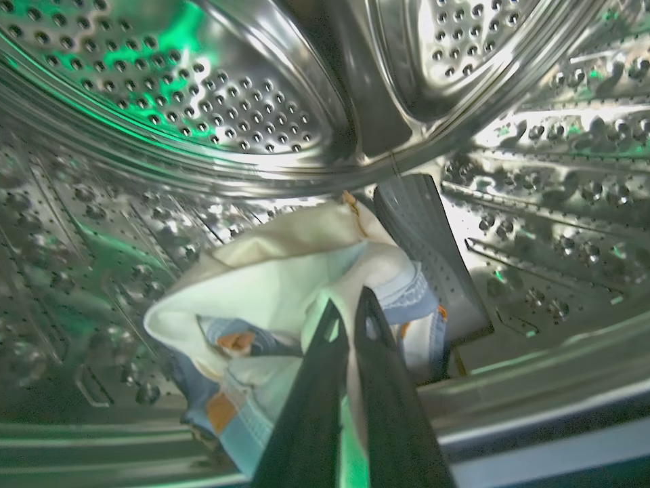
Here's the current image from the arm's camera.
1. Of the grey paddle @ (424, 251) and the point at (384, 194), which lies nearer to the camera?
the grey paddle @ (424, 251)
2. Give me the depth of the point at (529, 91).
275 millimetres
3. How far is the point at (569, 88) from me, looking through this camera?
244 millimetres
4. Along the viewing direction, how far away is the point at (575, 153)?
233 millimetres
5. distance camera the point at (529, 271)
239 millimetres
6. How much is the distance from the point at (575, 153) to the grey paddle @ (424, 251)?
139 millimetres
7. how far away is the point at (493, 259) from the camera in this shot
262 millimetres
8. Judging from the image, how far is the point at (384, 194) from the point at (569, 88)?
174 millimetres
